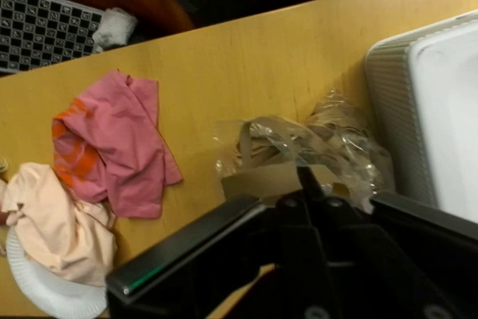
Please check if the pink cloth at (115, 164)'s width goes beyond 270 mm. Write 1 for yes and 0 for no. 0
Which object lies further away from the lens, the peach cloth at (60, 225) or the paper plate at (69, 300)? the paper plate
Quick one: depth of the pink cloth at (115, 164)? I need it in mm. 478 mm
